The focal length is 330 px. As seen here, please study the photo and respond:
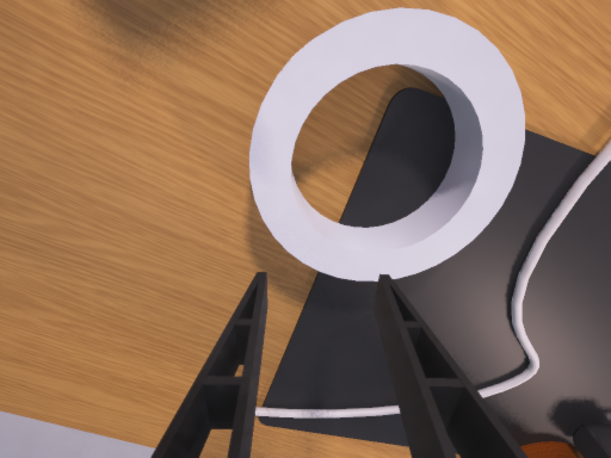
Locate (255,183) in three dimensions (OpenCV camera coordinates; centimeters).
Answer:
(-2.0, -1.8, 13.1)

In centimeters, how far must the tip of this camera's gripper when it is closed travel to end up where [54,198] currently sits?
13.6

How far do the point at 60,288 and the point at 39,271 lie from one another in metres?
0.013

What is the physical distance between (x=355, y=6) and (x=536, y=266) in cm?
16.6

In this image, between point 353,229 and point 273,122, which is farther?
point 353,229

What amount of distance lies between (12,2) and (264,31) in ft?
0.303

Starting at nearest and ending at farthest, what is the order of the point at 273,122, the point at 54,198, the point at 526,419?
the point at 273,122
the point at 54,198
the point at 526,419

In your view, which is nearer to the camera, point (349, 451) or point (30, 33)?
point (30, 33)

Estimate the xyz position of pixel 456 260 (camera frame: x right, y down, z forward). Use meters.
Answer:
(0.083, 0.017, 0.183)

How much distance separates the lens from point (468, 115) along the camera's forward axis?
13.0 centimetres

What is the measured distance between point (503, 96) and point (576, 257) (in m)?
0.122

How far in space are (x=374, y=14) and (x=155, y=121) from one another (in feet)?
0.319

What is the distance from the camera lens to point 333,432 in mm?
252

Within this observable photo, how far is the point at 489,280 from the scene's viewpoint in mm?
191

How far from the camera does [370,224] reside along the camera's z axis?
17.0cm

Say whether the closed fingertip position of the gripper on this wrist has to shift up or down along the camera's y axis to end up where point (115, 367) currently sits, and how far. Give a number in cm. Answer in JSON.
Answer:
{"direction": "down", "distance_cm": 6.7}

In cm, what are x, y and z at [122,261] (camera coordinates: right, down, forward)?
(-9.7, 1.7, 17.6)

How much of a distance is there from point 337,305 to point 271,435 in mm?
137

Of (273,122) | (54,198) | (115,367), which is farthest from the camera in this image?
(115,367)

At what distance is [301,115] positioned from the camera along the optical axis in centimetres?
12.0

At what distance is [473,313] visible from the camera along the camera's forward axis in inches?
7.93

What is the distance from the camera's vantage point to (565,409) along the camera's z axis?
0.253m

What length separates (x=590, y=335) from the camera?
8.50 inches

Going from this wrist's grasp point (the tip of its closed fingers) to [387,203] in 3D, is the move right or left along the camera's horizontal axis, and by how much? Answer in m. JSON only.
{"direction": "right", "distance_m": 0.035}

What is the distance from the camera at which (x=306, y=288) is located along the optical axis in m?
0.190

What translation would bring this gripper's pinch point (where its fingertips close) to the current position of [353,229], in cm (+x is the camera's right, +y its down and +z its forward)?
(1.8, -2.2, 4.8)

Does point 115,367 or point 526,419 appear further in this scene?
point 526,419
